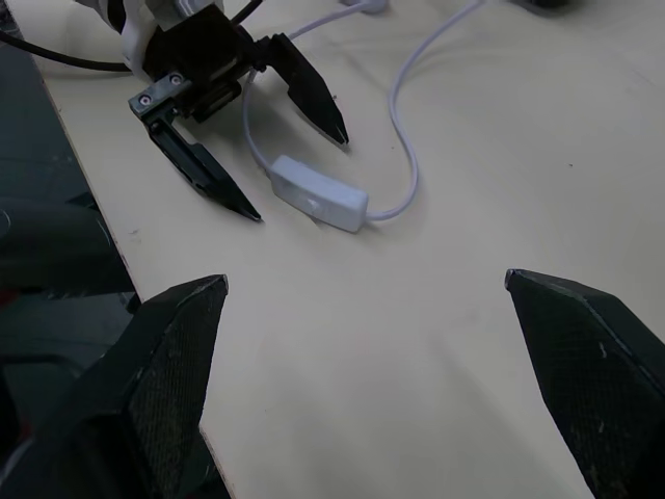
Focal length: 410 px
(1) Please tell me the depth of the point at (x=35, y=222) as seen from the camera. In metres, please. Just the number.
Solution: 0.370
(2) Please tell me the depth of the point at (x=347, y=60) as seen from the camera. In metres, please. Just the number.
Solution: 0.297
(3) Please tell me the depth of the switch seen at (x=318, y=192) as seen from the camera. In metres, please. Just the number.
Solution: 0.217
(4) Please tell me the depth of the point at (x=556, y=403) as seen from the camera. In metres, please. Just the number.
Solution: 0.080
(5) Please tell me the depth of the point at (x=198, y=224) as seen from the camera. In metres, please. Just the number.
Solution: 0.232
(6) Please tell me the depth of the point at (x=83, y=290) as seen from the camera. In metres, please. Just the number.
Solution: 0.440
